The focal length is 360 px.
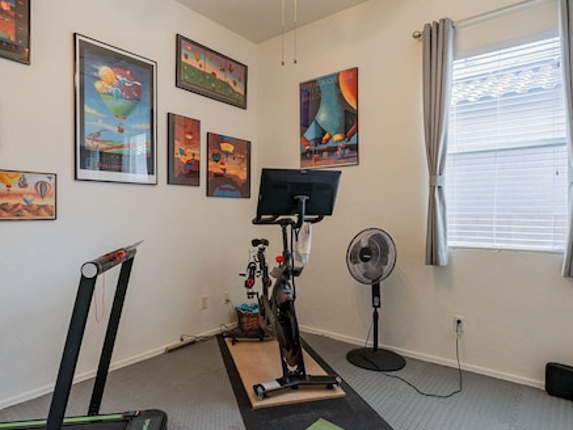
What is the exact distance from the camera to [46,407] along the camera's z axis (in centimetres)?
218

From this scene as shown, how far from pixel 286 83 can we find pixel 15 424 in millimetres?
3618

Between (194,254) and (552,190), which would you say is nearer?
(552,190)

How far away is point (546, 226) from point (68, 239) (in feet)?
11.2

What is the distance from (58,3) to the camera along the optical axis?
243 centimetres

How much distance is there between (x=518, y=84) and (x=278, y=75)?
2.24 meters

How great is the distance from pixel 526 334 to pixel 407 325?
0.84m

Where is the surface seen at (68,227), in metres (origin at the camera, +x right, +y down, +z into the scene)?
(-1.59, 0.09, 2.50)

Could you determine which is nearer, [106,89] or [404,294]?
[106,89]

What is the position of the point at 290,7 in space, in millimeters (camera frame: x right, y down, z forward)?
(20, -1969, 3439)

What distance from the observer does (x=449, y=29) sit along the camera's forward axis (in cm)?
292

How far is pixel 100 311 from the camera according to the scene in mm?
2689

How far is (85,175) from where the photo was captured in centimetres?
257

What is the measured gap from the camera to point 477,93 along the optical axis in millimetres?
2939

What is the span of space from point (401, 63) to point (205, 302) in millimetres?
2850

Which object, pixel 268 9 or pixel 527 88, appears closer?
pixel 527 88

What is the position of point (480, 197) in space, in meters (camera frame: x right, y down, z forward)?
(1.49, -0.14, 2.93)

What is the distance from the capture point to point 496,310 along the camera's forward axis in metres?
2.84

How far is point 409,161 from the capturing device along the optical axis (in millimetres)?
3187

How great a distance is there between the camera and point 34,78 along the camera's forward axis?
2.31m

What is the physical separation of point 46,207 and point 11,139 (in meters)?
0.48

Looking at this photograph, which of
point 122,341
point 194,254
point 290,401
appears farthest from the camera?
point 194,254

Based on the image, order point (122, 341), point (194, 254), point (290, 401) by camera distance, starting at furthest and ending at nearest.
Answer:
point (194, 254) > point (122, 341) > point (290, 401)
